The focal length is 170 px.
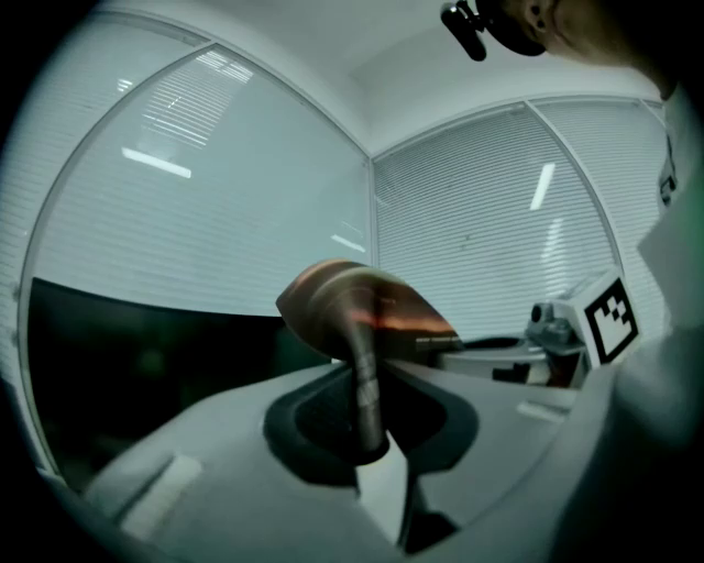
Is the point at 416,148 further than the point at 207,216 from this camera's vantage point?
Yes

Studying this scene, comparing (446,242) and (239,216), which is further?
(446,242)

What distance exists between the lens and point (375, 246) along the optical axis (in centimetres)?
91.4

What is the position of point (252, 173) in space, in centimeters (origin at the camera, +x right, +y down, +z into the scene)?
(-33.5, -35.0, 43.4)

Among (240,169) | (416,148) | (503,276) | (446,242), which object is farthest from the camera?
(416,148)

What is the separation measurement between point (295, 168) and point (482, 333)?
0.987 m

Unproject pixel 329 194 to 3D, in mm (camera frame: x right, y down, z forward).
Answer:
(-120, -400, 712)

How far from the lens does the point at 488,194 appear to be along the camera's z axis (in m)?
0.572

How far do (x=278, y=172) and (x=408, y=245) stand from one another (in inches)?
25.81

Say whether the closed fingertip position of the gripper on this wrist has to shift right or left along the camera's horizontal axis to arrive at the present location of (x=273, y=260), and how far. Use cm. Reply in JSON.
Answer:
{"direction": "left", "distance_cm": 26.1}

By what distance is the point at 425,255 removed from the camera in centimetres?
74.1

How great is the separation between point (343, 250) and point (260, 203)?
0.394m

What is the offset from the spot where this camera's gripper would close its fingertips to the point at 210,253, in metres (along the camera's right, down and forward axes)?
(-0.375, -0.122, 0.230)

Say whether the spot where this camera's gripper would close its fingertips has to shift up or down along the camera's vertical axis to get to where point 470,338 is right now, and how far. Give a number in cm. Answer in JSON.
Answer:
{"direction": "down", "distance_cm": 17.8}

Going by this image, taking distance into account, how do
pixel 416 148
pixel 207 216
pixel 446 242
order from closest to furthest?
1. pixel 207 216
2. pixel 446 242
3. pixel 416 148

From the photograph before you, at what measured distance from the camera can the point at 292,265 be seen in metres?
0.529

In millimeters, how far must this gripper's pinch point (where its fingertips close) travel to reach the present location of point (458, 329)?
660

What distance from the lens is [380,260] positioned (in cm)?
89.7

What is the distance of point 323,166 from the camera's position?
70.2 centimetres

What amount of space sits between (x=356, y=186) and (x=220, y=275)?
85.0 cm

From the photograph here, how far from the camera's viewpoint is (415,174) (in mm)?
817

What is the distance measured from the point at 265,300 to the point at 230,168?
0.422 metres

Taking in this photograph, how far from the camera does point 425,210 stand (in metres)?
0.764

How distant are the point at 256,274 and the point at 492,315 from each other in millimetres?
831

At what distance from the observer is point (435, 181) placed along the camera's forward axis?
742 mm

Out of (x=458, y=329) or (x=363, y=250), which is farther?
(x=363, y=250)

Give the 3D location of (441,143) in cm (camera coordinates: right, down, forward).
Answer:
(49.2, -78.6, 72.5)
